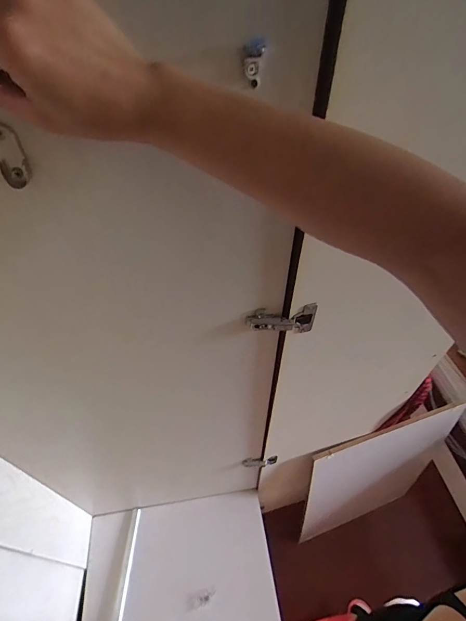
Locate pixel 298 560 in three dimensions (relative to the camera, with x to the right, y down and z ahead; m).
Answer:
(0.301, 1.143, 1.520)

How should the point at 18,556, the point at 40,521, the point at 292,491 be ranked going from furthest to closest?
the point at 292,491 > the point at 40,521 > the point at 18,556

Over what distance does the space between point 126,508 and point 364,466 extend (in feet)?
3.146

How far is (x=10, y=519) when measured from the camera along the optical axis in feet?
2.252

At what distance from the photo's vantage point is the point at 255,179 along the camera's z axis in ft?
0.783

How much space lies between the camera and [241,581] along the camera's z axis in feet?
3.287

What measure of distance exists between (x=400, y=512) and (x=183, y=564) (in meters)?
1.085

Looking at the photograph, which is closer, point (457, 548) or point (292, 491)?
point (292, 491)

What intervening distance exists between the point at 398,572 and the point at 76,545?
1387mm

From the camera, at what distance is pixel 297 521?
1.551 metres

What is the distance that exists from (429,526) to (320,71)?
1893 millimetres

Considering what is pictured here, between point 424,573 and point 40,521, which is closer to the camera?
point 40,521

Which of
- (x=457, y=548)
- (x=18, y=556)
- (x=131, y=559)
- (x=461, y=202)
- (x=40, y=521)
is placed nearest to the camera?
(x=461, y=202)

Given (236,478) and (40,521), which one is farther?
(236,478)

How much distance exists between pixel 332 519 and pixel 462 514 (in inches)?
22.82

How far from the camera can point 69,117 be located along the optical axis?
21.6cm

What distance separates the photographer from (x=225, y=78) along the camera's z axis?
0.265 meters

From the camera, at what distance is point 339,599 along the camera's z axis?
146.7 centimetres

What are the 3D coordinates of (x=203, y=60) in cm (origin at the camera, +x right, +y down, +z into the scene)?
(-2.3, -19.6, 26.1)

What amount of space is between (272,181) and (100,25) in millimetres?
144

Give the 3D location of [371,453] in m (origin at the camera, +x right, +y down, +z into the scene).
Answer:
(0.569, 0.589, 1.370)

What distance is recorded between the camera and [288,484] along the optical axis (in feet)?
3.972

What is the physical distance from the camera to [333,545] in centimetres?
154.0
